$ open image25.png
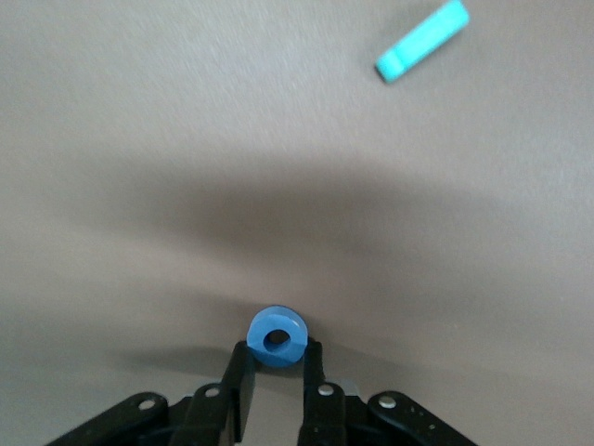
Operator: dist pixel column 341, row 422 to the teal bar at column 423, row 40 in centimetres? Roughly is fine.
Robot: 12 centimetres.
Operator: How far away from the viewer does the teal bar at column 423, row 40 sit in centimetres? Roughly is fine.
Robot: 12 centimetres.
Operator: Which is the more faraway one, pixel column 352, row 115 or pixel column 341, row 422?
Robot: Pixel column 352, row 115.
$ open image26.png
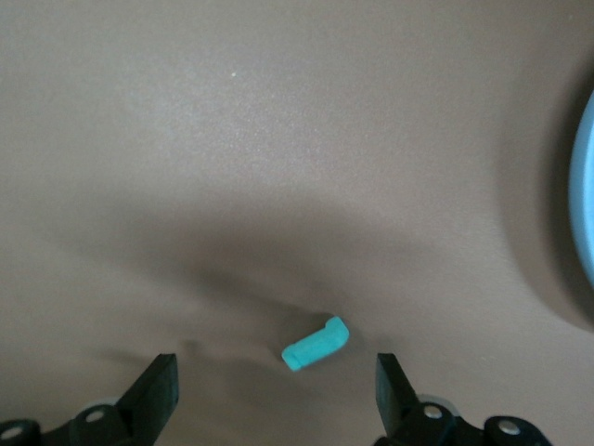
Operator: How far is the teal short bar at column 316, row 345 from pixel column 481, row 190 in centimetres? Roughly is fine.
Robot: 11 centimetres.
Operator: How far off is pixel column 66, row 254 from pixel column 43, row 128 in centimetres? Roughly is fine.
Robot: 6 centimetres.
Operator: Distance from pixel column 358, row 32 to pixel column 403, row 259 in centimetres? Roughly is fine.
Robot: 11 centimetres.
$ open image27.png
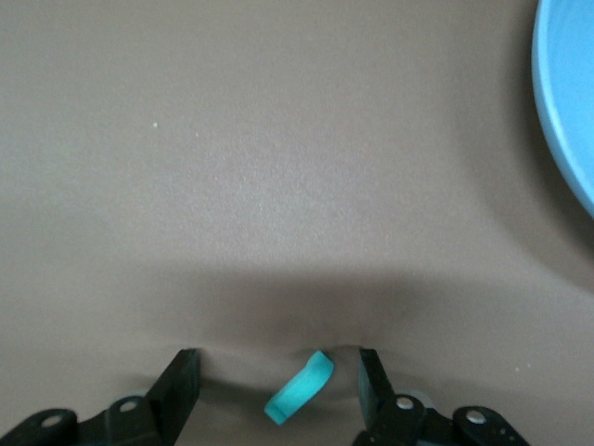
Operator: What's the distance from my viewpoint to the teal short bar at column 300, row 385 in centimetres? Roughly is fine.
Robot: 14 centimetres.
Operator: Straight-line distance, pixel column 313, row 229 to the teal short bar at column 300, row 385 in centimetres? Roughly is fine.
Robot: 6 centimetres.
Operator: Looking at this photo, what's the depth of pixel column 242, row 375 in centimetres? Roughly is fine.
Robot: 15 centimetres.
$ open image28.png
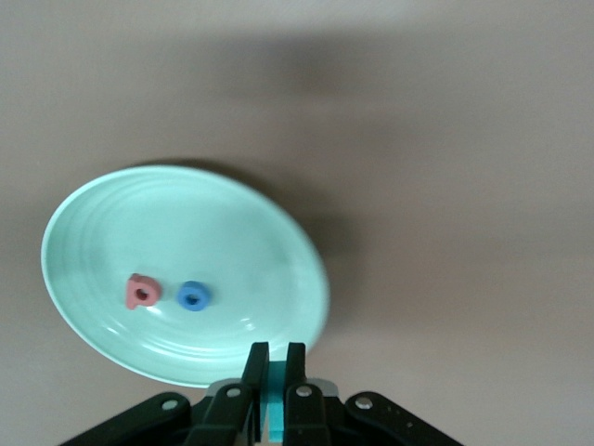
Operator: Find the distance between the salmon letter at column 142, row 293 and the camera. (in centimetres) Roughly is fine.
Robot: 28 centimetres.
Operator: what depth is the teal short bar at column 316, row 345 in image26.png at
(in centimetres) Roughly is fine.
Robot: 17 centimetres.
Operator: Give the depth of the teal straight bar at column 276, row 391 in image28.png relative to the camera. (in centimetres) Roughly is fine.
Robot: 14 centimetres.
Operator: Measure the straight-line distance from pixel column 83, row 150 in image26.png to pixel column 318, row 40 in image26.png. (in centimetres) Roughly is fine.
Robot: 12 centimetres.
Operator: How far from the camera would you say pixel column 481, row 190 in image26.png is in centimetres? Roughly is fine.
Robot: 18 centimetres.
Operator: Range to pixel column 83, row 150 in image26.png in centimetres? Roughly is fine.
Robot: 16 centimetres.
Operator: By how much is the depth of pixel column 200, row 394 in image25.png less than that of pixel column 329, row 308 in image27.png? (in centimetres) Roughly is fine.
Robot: 4 centimetres.
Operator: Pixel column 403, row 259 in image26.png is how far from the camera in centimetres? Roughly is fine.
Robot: 18 centimetres.
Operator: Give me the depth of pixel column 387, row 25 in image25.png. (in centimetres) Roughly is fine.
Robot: 13 centimetres.
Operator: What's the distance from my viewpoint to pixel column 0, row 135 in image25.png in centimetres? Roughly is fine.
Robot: 13 centimetres.
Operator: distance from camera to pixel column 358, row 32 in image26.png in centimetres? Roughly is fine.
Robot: 16 centimetres.
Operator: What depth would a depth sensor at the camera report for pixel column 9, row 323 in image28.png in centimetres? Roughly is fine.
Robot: 31 centimetres.
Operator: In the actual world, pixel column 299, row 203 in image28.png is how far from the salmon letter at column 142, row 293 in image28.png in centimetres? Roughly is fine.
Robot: 14 centimetres.
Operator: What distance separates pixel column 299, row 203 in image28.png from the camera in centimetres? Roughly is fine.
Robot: 24 centimetres.
